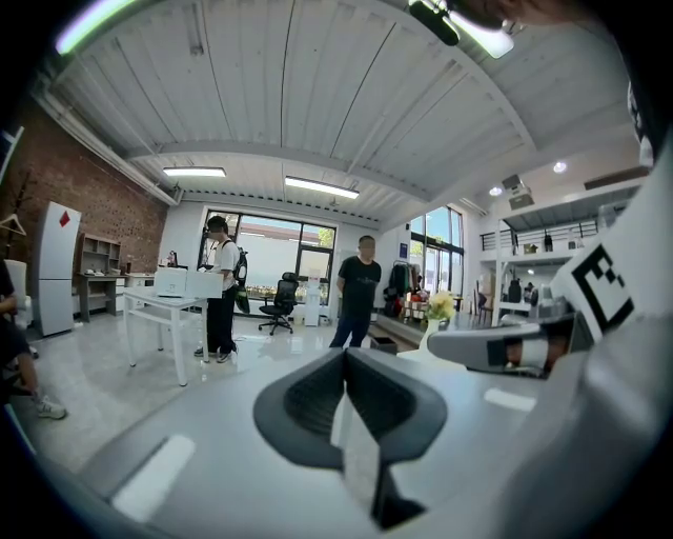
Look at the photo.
Input: How far into the scene is the spot at (416, 242), counting from the camera?
[1] 4.96 m
[2] 1.18 m
[3] 2.42 m
Output: 1
Input: Determine whether the spot at (425, 160) or the spot at (332, 246) is closer to the camera.
[1] the spot at (332, 246)
[2] the spot at (425, 160)
Output: 2
Input: Can you tell if the spot at (310, 331) is closer to the camera than the spot at (225, 143)?
[1] Yes
[2] No
Output: 2
Input: So how far away from us is the spot at (421, 245) in this picture?
[1] 18.89 m
[2] 9.73 m
[3] 2.58 m
[4] 5.01 m
Output: 4
Input: The spot at (310, 331) and the spot at (416, 242): distance?
[1] 2.80 m
[2] 4.27 m
Output: 2
